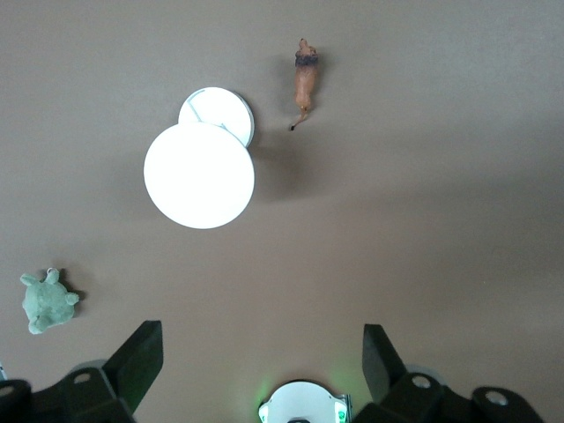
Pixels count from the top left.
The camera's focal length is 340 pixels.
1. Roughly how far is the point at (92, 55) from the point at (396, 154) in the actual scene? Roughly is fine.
0.53 m
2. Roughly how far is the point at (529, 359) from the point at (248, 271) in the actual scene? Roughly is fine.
0.59 m
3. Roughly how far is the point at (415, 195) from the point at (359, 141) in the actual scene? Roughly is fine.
0.14 m
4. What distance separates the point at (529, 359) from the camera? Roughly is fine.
0.68 m
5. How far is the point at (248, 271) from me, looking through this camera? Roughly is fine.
0.65 m
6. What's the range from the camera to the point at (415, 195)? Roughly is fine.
0.59 m
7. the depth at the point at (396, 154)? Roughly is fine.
0.58 m
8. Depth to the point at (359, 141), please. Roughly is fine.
0.57 m
